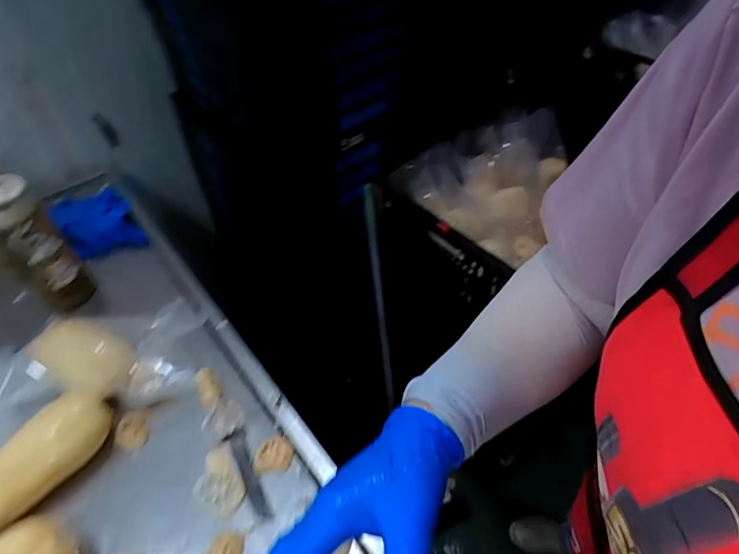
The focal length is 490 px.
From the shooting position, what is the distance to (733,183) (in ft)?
0.732

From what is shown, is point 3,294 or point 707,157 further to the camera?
point 3,294

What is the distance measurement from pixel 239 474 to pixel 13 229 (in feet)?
1.535

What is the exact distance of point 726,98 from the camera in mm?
224

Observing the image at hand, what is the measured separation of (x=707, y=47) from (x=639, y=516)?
0.789 ft

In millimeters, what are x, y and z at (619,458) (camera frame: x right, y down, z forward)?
(140, 102, 272)

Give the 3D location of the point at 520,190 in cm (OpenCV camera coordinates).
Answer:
(29.4, -16.9, 94.9)

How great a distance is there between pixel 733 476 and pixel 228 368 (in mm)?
540

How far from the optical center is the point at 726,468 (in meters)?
0.217

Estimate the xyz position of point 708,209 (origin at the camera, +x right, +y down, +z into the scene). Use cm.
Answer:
(16.3, -3.2, 23.3)

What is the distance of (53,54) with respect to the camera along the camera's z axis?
0.910m

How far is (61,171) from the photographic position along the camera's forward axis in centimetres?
101.9

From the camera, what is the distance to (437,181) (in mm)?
926

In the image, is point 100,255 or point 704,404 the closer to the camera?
point 704,404

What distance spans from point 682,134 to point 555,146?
0.807 metres

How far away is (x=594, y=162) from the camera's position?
1.158ft

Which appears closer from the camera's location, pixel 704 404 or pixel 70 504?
pixel 704 404

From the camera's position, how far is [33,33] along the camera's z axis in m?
0.882

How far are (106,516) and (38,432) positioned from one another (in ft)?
0.429

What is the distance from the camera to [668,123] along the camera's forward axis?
26.0 centimetres

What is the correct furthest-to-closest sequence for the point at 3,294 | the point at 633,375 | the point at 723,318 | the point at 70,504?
1. the point at 3,294
2. the point at 70,504
3. the point at 633,375
4. the point at 723,318

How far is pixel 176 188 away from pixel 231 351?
593mm

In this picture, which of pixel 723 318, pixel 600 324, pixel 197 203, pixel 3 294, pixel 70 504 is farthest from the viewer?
pixel 197 203
